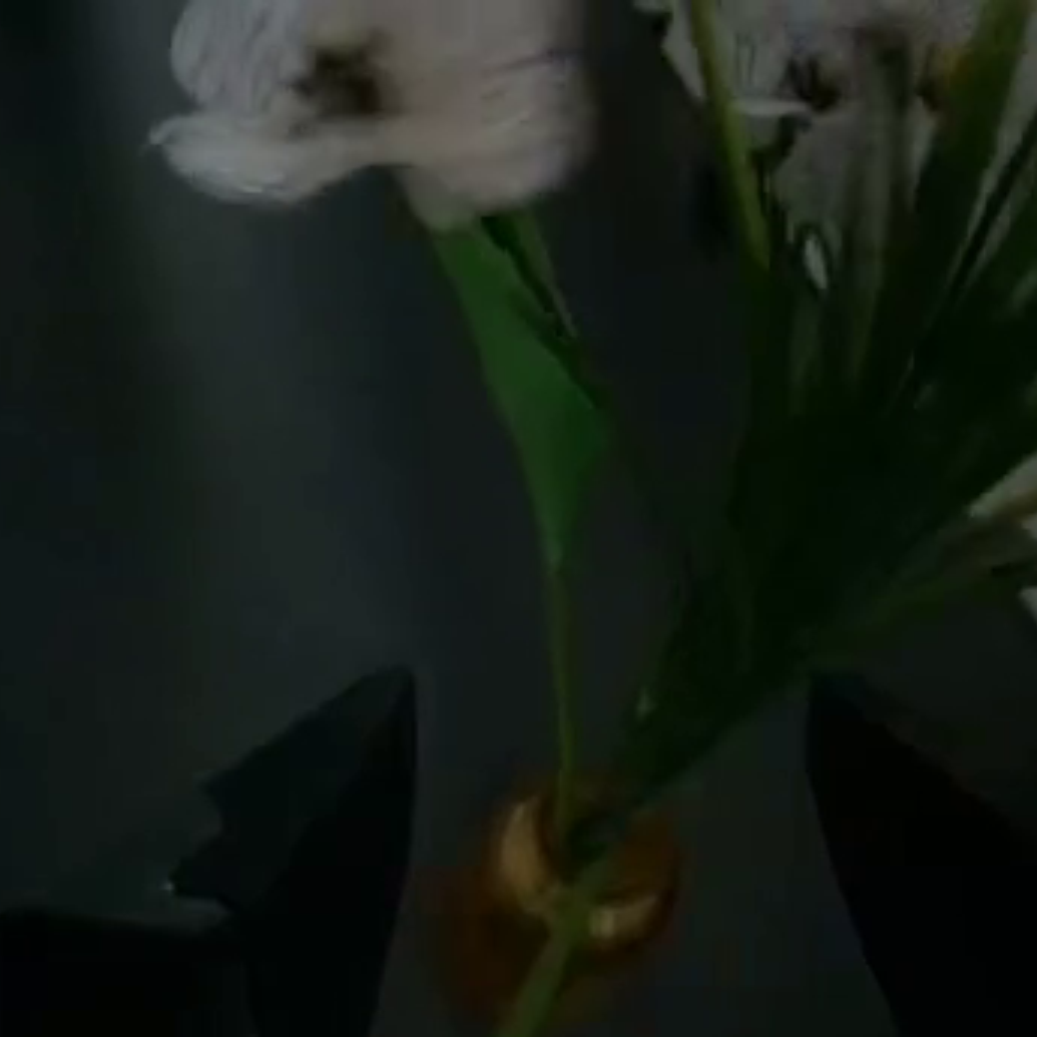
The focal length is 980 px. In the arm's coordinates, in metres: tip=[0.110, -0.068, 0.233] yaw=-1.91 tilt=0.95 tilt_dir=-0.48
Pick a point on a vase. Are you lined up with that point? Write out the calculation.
Vase: at (500, 891)
Going straight down, the gripper lands at: (429, 1029)
Offset right in the picture ~ 0.018 m
Offset up in the picture ~ 0.036 m
Picture right, in the arm's axes = (cos(yaw), sin(yaw)) = (cos(-1.91), sin(-1.91)) = (-0.333, -0.943)
Picture up, in the arm's axes = (-sin(yaw), cos(yaw)) = (0.943, -0.333)
Move = offset right * picture right + offset up * picture up = 0.018 * (-0.333, -0.943) + 0.036 * (0.943, -0.333) = (0.028, -0.029) m
Target = tip + move = (0.110, -0.068) + (0.028, -0.029) = (0.138, -0.097) m
Length of the move = sqrt(0.028**2 + (-0.029)**2) = 0.040 m
Lined up (within 0.02 m)? 0.040 >= 0.02, so no
